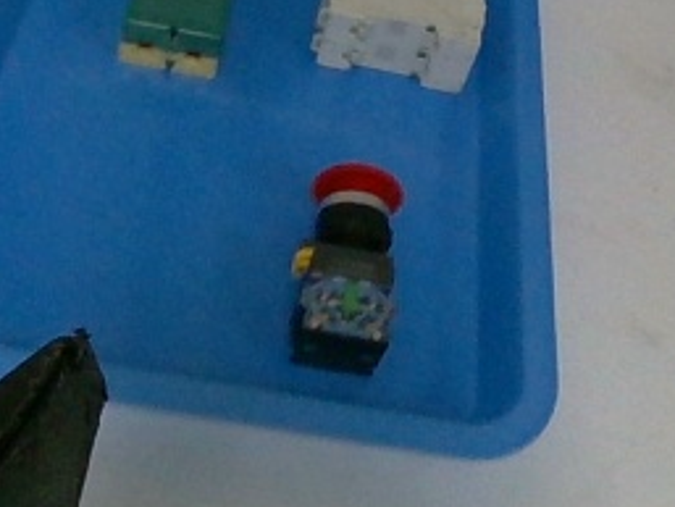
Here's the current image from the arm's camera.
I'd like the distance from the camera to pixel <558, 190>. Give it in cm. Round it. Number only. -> 50
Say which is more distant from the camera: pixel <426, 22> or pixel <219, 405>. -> pixel <426, 22>
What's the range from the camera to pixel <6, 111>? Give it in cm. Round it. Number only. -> 45
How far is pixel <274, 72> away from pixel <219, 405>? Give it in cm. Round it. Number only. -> 19
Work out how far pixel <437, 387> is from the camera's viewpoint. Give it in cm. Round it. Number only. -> 42
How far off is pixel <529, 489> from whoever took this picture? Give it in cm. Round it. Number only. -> 41
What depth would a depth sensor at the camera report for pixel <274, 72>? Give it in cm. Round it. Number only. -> 50
